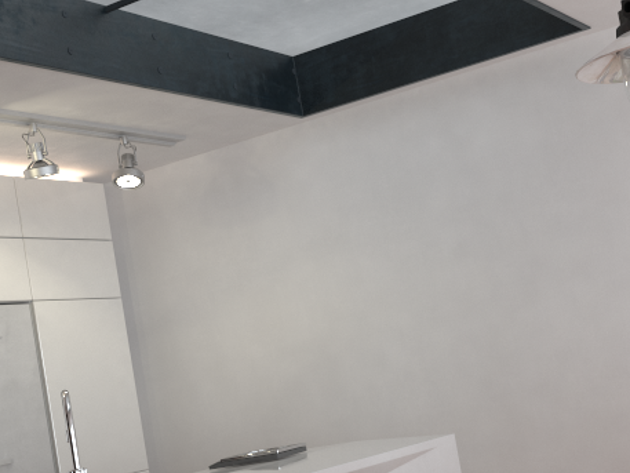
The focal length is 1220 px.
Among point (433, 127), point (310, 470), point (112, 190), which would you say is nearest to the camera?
point (310, 470)

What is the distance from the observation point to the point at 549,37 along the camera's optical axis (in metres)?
5.39

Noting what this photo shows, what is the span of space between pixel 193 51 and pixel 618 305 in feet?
7.12

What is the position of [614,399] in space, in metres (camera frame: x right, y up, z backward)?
(1.33, -0.72, -5.33)

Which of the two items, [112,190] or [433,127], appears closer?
[433,127]

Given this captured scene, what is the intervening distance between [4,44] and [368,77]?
6.47 ft

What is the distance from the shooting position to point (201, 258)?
6.57 metres

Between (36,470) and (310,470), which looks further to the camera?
(36,470)

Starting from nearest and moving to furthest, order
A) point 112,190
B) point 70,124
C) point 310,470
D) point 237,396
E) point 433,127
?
point 310,470 < point 70,124 < point 433,127 < point 237,396 < point 112,190

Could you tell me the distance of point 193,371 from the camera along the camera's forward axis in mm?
6584

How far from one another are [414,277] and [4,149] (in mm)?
2006

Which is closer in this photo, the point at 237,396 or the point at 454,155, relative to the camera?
the point at 454,155

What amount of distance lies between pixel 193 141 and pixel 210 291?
823 millimetres

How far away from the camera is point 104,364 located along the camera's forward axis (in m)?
6.31

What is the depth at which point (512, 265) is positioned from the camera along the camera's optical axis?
5609 millimetres

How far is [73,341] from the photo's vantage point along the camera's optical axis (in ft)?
20.2

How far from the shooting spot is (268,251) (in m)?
6.34

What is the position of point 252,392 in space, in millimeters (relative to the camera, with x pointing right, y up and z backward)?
(-322, -813, -6374)

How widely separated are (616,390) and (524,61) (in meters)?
1.56

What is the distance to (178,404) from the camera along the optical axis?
664 cm

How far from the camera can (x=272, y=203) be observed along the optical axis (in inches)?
249

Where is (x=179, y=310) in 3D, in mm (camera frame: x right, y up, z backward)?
(-726, -404, -6643)

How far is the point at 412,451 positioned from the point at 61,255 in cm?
228
